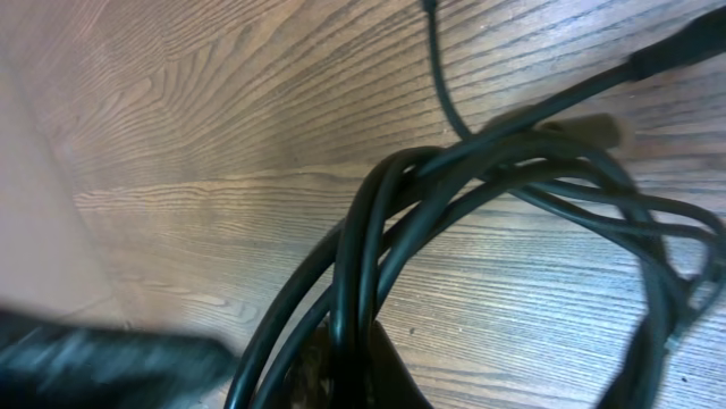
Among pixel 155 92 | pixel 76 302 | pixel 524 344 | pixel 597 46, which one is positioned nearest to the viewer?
pixel 597 46

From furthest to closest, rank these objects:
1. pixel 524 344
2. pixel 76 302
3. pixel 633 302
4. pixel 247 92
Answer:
pixel 76 302, pixel 247 92, pixel 524 344, pixel 633 302

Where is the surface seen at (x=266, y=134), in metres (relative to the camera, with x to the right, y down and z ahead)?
(-0.083, -0.060, 0.324)

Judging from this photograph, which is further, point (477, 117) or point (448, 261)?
point (448, 261)

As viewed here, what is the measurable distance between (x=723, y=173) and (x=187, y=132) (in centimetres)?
42.4

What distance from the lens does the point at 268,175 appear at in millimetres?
341

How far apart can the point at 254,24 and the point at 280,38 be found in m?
0.030

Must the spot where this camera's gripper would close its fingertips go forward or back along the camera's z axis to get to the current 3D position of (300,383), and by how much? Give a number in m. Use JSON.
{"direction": "back", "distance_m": 0.030}

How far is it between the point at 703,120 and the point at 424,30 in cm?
13.9

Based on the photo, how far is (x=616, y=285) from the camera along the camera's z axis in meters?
0.199

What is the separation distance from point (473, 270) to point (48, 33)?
663mm

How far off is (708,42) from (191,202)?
18.24 inches

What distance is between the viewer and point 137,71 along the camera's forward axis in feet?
1.366

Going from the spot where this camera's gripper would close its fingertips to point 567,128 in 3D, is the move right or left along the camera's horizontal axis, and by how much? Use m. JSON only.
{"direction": "right", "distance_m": 0.106}

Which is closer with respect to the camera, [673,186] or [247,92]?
[673,186]

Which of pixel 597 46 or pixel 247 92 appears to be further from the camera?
pixel 247 92

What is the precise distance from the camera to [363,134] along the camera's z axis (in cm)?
26.2

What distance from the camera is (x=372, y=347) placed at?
0.076 metres

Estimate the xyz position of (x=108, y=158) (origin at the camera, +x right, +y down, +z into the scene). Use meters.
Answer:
(-0.383, -0.067, 0.556)

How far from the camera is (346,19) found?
0.783ft

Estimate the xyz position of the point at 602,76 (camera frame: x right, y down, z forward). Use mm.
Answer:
(112, -58, 168)

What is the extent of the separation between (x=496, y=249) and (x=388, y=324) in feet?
0.420

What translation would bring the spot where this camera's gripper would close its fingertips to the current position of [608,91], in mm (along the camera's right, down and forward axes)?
(117, -87, 77)

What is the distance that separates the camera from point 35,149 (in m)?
0.704

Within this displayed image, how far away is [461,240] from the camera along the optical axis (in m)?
0.246

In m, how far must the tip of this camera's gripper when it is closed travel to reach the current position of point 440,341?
0.216

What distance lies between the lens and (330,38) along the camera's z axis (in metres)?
0.251
